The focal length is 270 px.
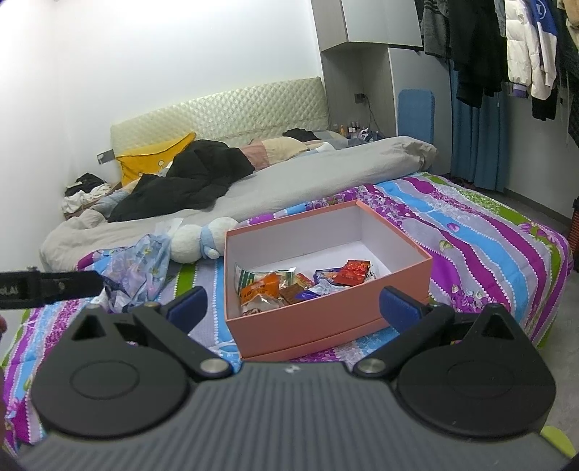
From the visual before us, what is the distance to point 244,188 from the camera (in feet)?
3.500

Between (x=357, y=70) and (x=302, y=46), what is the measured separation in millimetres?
536

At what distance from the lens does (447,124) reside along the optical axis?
2077mm

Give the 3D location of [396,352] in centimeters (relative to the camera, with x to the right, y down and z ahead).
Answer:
(2.7, 3.3, 6.1)

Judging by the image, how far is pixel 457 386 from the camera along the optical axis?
43mm

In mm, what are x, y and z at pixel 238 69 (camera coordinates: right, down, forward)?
(-440, -1251, 1873)

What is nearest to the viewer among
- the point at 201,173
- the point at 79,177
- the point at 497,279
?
the point at 497,279

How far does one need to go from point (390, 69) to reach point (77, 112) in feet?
8.479

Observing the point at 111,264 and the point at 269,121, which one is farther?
the point at 269,121

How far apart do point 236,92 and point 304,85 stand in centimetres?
55.9

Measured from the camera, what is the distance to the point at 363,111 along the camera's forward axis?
221.0cm

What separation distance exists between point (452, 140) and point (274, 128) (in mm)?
1682

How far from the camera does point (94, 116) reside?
1647 mm

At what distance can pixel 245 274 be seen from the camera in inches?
23.58

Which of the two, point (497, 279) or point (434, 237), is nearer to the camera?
point (497, 279)

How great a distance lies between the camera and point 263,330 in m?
0.360

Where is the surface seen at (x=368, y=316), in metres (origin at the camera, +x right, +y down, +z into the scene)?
(0.118, 0.144, 0.394)

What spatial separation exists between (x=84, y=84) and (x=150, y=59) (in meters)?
0.633

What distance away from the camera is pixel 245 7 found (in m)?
1.661

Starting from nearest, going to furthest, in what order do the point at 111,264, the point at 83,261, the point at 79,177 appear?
the point at 111,264 → the point at 83,261 → the point at 79,177

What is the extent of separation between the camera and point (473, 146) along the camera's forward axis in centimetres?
195.5
